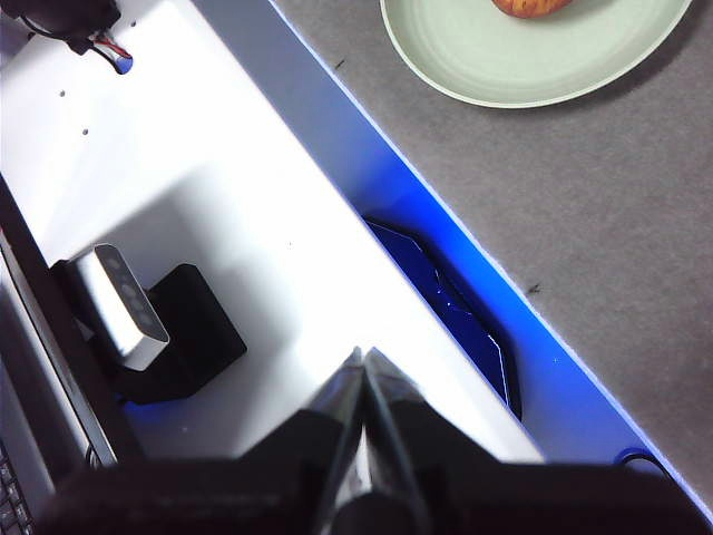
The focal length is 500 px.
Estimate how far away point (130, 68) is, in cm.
43.5
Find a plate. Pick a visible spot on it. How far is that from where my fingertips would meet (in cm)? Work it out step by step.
Where the fingertips would meet: at (364, 362), depth ≈ 13.4 cm
Plate: at (490, 61), depth ≈ 34.3 cm
Ahead = object depth - fingertip depth = 34.3 - 13.4 = 20.9 cm
Right of the fingertips ≈ 8.5 cm
Down from the fingertips ≈ -16.5 cm
Straight-line distance = sqrt(ahead^2 + right^2 + down^2) = sqrt(20.9^2 + 8.5^2 + (-16.5)^2) = 28.0 cm
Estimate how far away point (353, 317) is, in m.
0.350
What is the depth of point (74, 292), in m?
0.295
